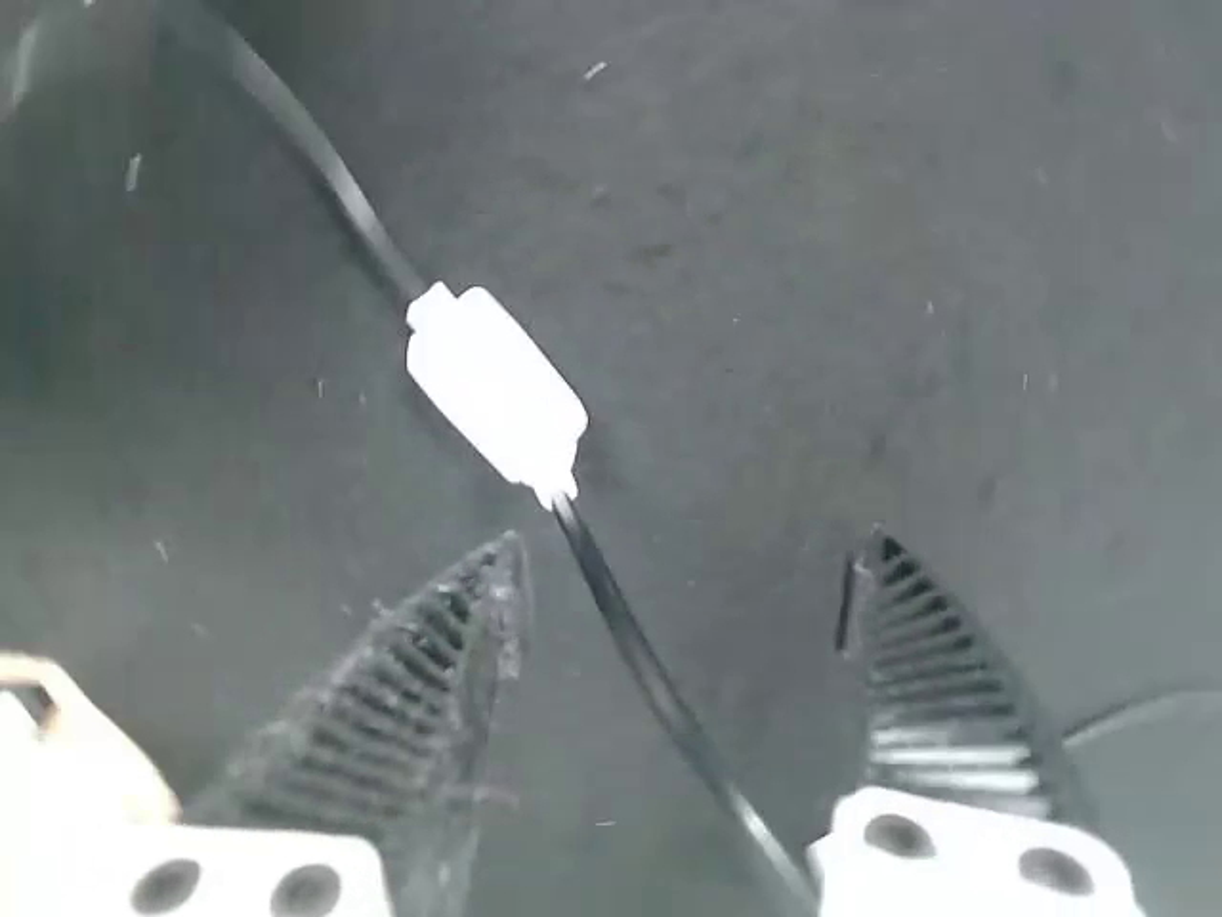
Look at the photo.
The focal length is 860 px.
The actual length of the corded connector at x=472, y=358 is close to 7.1 centimeters.
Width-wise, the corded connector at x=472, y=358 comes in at 3.4 centimeters.
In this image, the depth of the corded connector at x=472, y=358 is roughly 25.4 centimeters.
